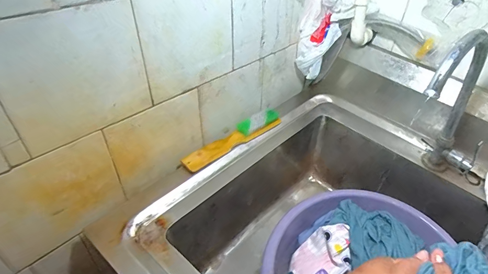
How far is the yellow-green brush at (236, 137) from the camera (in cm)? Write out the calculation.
Edge pixels: (184, 168), (278, 113)
True span parallel to the image plane ≈ 19.5 cm
Span in the image = √((278 − 184)² + (168 − 113)²) = 109 px
Focal length ≈ 320 px
Depth = focal length × true span / span in the image = 320 × 19.5 / 109 = 57.2 cm
